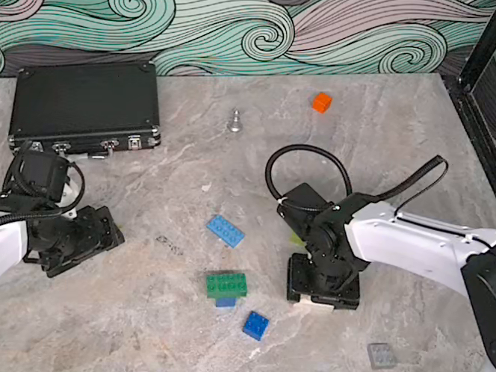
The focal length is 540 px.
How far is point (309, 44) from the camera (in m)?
1.215
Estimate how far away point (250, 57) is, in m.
1.249
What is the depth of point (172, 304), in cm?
90.4
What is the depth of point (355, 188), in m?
1.053
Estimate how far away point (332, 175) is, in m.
1.074
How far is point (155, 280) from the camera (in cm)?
93.0
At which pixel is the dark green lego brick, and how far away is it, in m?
(218, 286), 0.866 m
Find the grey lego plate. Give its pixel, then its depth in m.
(382, 355), 0.831 m
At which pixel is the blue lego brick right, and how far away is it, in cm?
(255, 325), 86.1 cm
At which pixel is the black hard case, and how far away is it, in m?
(122, 110), 1.105 m
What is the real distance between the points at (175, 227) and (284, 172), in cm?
24.8
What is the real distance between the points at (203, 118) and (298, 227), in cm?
44.1
